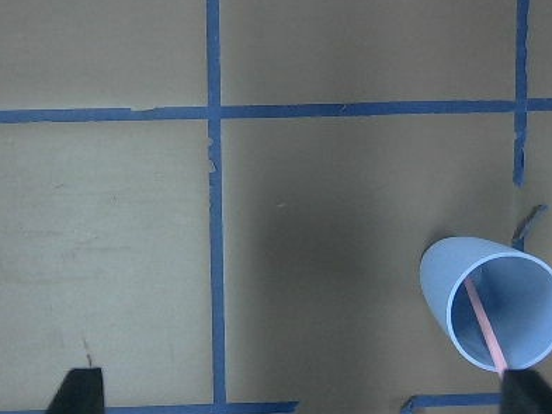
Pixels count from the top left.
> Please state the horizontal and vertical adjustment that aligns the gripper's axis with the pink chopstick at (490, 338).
right by 15.1 centimetres and down by 9.8 centimetres
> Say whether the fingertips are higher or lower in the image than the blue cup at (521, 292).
lower
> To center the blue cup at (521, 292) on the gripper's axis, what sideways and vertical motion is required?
right by 18.6 centimetres and down by 7.7 centimetres
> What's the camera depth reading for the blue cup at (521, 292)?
around 46.9 centimetres
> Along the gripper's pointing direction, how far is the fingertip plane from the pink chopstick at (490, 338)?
around 26.6 centimetres
